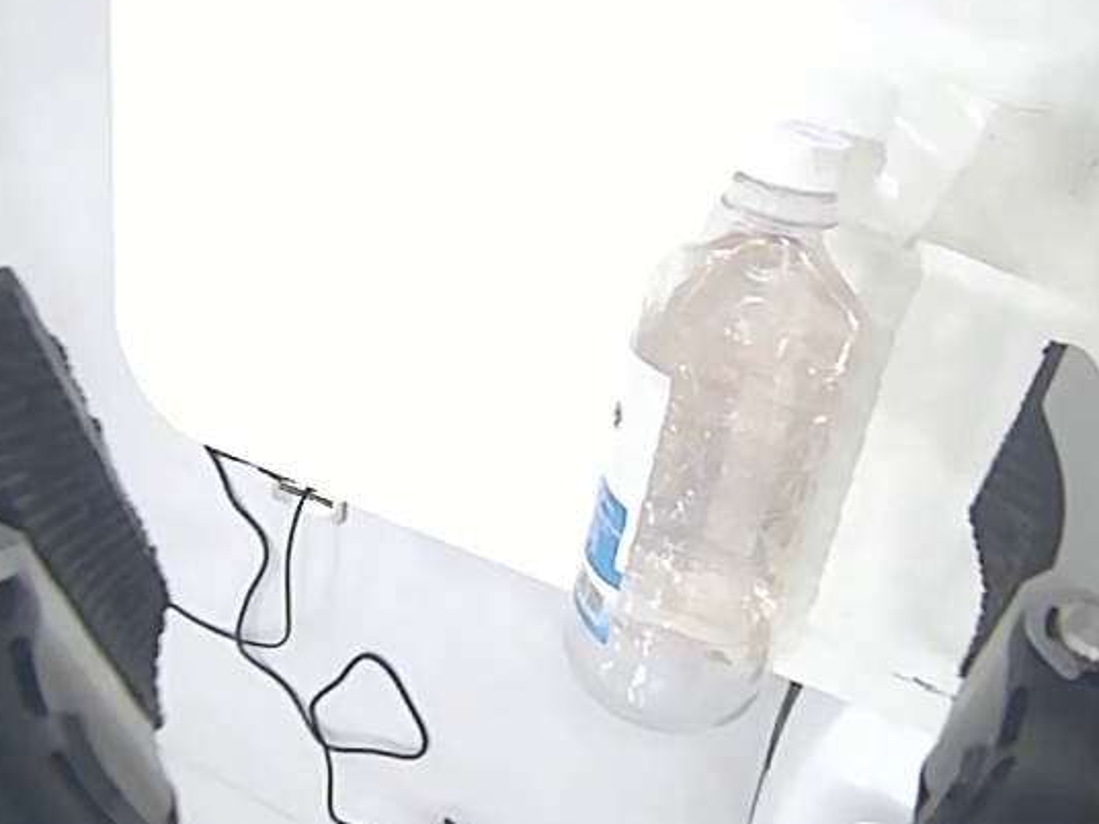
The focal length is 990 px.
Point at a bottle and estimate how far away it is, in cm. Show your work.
Position in the image: (745, 339)
Endpoints: (648, 724), (800, 126)
Span in the image = sqrt((800 - 648)^2 + (724 - 126)^2) = 617 px
Actual span: about 18.3 cm
Depth = focal length * actual span / span in the image = 990 * 18.3 / 617 = 29.4 cm
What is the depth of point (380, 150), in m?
0.346
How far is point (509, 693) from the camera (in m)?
1.184
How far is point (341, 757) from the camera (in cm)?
131.9
